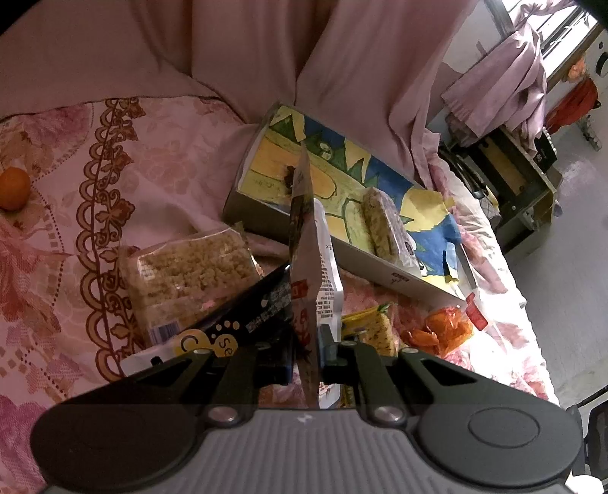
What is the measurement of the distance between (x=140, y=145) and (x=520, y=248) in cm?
212.8

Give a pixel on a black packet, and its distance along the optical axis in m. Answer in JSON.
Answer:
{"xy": [247, 308], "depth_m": 0.178}

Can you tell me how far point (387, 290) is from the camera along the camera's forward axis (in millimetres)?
307

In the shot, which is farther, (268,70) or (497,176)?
(497,176)

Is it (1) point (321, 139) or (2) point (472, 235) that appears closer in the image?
(1) point (321, 139)

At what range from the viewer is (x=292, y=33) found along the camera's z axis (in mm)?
358

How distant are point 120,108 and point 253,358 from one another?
0.968 ft

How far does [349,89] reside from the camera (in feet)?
1.609

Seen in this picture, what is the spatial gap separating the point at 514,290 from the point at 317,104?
0.568 metres

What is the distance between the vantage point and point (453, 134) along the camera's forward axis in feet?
2.703

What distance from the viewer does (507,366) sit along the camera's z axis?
0.410 m

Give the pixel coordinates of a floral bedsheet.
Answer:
(57,227)

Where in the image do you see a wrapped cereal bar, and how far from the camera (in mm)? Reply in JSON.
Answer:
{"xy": [384, 224], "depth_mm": 327}

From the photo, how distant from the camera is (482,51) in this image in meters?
0.529

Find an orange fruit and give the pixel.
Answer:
[13,187]

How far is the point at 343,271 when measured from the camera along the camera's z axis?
279 mm

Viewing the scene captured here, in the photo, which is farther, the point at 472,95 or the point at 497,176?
the point at 497,176

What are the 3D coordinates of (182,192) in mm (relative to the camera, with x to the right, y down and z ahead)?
(-106, -60, 219)

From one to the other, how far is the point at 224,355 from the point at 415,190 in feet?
1.479

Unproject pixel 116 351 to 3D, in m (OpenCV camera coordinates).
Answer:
(-0.114, 0.053, 0.135)

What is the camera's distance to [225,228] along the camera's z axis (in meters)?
0.206
